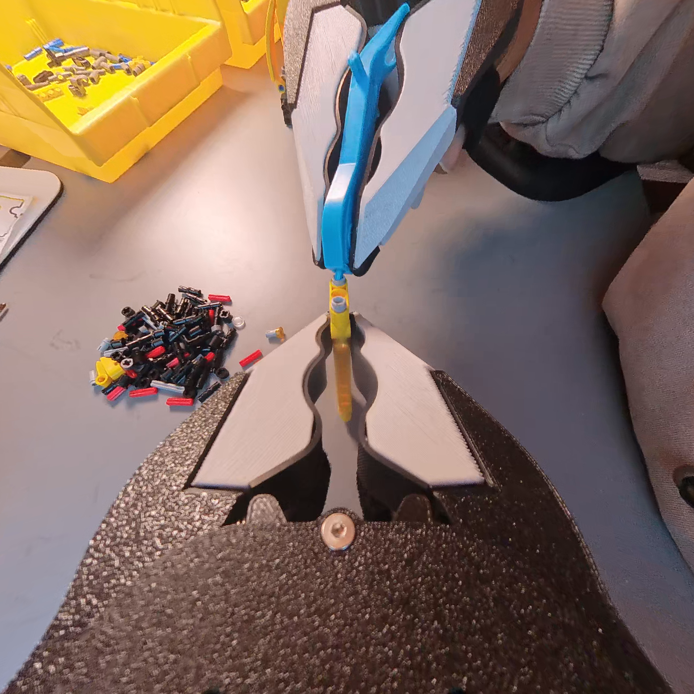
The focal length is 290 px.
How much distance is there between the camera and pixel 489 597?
4.5cm

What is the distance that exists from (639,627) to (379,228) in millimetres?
223

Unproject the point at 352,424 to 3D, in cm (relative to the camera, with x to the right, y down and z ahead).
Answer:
(0.3, 4.8, 18.2)

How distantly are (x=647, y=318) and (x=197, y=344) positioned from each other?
0.279 metres

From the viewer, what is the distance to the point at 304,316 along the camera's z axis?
21.5cm

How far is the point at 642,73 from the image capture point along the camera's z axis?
0.604ft

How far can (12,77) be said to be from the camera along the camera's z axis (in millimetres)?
190

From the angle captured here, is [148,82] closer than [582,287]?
No

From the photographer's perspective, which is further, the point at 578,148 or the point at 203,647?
the point at 578,148

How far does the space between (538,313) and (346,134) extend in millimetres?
181

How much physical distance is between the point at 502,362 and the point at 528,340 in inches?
1.06

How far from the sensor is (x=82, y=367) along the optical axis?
0.200m

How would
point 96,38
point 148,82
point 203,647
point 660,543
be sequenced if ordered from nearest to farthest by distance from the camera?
point 203,647
point 660,543
point 148,82
point 96,38

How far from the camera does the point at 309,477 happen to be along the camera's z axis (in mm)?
72

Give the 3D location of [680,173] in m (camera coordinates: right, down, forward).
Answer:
(0.308, -0.160, 0.269)

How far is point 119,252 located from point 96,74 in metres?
0.269

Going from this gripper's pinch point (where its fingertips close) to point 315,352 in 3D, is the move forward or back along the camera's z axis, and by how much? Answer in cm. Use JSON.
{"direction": "back", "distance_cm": 4.7}

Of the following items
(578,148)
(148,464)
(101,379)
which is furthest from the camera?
(578,148)

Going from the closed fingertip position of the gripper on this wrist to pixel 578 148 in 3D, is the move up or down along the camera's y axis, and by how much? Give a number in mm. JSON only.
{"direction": "up", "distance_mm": 134}

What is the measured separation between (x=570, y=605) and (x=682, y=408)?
17.0cm

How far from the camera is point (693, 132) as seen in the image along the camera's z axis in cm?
22.3

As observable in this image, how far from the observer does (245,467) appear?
6.7 centimetres

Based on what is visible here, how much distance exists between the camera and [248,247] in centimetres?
24.2

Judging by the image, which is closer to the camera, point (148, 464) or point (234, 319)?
point (148, 464)

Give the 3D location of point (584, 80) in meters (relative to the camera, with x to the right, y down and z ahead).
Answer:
(0.147, -0.165, 0.180)

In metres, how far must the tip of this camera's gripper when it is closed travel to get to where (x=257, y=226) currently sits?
0.154

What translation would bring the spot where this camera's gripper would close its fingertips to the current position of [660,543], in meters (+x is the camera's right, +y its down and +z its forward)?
(0.165, 0.118, 0.001)
